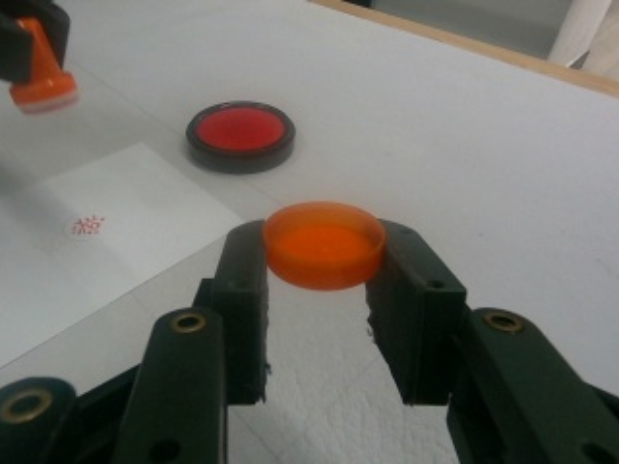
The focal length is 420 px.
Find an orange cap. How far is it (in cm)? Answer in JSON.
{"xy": [47, 91], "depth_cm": 16.8}
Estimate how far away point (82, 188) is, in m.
0.238
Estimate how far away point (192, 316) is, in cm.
6.9
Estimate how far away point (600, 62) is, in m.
1.757
